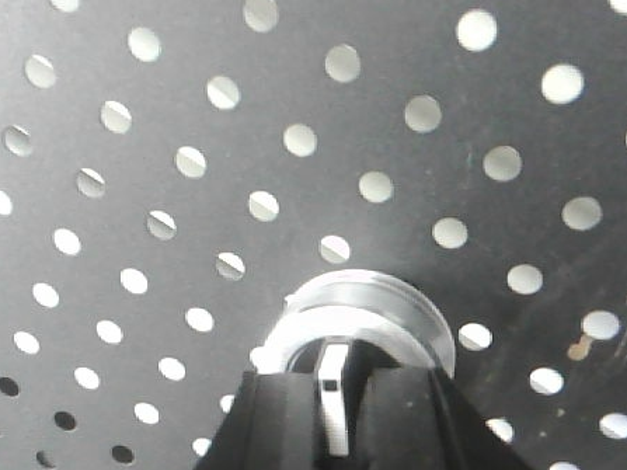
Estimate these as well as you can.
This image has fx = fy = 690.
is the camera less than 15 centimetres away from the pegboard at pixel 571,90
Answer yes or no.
yes
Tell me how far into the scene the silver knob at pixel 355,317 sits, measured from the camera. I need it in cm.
11.9 centimetres
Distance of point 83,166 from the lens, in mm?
141 millimetres
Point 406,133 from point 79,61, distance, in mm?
62 millimetres
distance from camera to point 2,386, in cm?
17.3 centimetres
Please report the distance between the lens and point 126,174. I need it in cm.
14.0 centimetres
